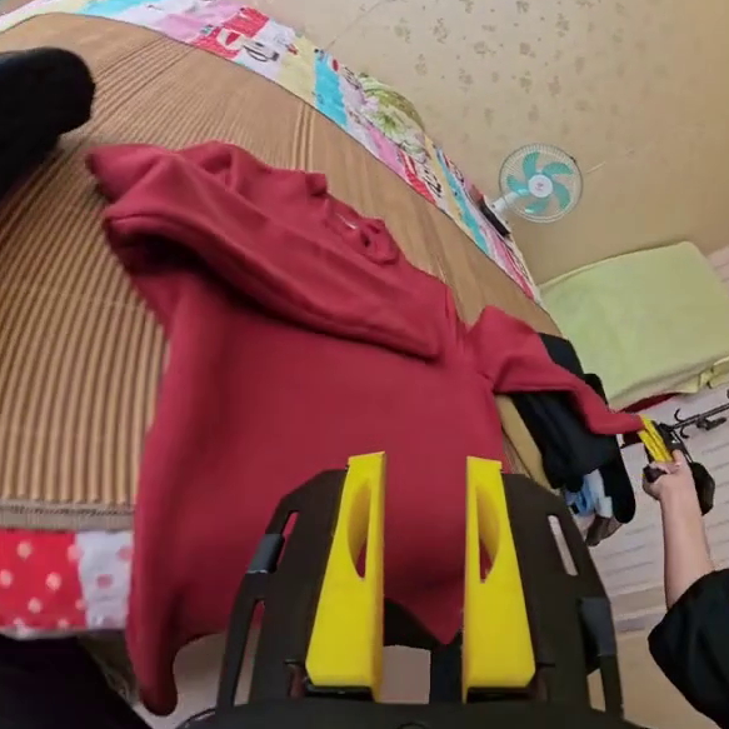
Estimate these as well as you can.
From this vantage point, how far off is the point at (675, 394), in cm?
183.4
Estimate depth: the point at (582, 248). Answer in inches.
81.6
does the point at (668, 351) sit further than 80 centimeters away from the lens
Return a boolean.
True
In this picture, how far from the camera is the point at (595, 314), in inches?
80.6
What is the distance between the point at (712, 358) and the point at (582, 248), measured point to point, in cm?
111.4
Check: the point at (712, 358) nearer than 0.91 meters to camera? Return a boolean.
False
